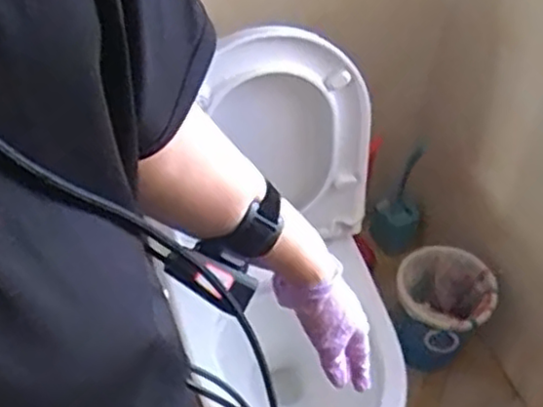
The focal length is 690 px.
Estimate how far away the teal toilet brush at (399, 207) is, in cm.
173.2
